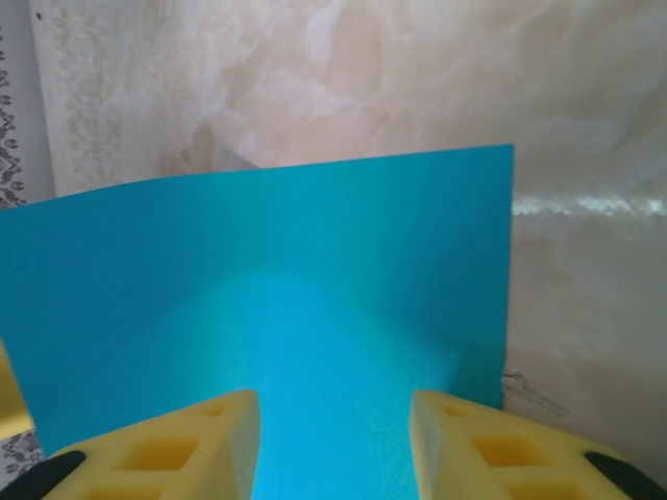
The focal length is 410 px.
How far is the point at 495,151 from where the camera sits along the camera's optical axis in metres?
0.08

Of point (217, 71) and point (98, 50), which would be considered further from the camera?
point (98, 50)

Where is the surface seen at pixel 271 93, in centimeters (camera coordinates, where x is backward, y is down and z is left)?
(-13.7, -5.4, 2.1)

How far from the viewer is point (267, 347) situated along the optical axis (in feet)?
0.45

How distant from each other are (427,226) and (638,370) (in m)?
0.05

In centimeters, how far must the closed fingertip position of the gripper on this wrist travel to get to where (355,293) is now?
3.1

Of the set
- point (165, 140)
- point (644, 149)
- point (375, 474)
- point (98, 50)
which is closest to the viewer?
point (644, 149)

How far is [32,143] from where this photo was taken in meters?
0.58

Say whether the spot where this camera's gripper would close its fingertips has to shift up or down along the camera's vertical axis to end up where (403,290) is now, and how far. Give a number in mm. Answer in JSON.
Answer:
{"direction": "up", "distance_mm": 27}

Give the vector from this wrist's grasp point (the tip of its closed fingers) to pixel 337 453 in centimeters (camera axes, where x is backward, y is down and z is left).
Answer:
(-3.2, 2.6, 0.0)

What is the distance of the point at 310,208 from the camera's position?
118mm

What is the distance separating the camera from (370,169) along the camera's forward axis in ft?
0.34

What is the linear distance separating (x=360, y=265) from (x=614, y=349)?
5.8 centimetres

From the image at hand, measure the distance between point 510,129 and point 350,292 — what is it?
5.6cm

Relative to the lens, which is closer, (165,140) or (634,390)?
(634,390)

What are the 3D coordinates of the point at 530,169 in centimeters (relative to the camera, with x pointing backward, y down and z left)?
(-7.6, -1.6, -3.7)

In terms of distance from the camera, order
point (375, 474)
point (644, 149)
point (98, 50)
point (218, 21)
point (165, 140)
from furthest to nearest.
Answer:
point (98, 50)
point (165, 140)
point (218, 21)
point (375, 474)
point (644, 149)

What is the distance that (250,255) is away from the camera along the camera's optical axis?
0.14 metres

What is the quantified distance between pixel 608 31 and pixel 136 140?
0.848ft

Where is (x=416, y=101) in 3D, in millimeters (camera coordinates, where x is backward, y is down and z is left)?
(-93, -35, -19)

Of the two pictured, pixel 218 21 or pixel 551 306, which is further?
pixel 218 21

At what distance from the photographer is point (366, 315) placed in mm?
109

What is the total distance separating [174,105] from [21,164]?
0.52 m

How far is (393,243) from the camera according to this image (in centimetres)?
10.0

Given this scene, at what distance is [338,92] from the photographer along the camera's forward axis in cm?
11.2

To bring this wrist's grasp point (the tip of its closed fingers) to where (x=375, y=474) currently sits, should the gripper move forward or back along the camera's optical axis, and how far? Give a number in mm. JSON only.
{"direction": "forward", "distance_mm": 23}

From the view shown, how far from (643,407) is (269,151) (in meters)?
0.12
